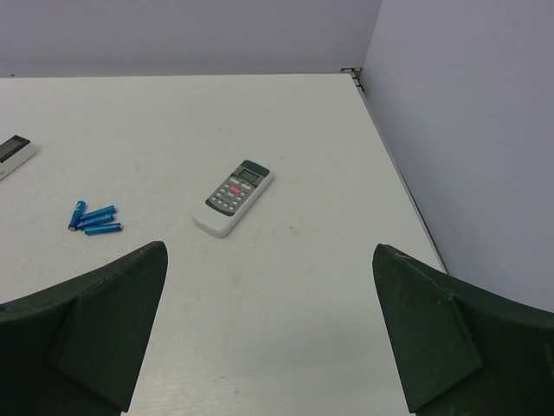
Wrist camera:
I'd like to know the distance between the surface at <472, 133> and the grey keypad at <232, 198>.
a) 17.5 centimetres
b) 5.4 centimetres
c) 9.7 centimetres
d) 31.4 centimetres
d)
How far from the camera would you say the grey keypad at <232, 198> is?
a) 15.9 centimetres
b) 9.3 centimetres
c) 46.2 centimetres
d) 27.1 centimetres
c)
How far is the surface at <172, 47> from where the picture was taken?
a) 65.5 centimetres
b) 250.8 centimetres
c) 128.2 centimetres
d) 490.6 centimetres
a)
What's farther from the viewpoint: the surface at <292, 86> or the surface at <177, 190>?
a) the surface at <177, 190>
b) the surface at <292, 86>
b)
From the camera's point of view, is the surface at <255, 87> more than 100 centimetres away?
a) Yes
b) No
b)
